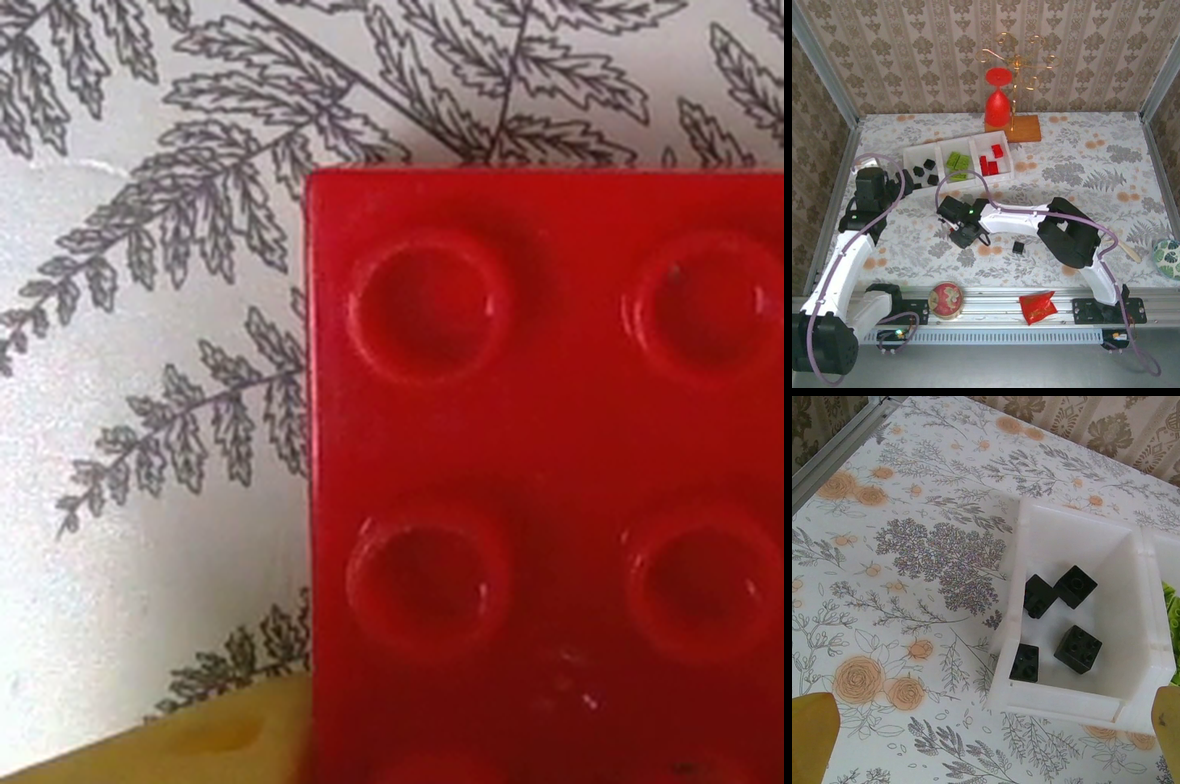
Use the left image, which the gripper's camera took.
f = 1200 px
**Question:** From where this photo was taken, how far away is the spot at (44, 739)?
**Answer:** 10.1 cm.

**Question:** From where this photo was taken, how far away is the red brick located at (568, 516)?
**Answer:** 7.3 cm.

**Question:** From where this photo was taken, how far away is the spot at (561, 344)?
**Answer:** 7.1 cm.

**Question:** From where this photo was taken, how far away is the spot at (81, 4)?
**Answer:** 8.8 cm.

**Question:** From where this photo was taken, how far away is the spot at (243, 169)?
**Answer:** 9.0 cm.

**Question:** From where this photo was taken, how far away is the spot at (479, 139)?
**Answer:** 8.7 cm.

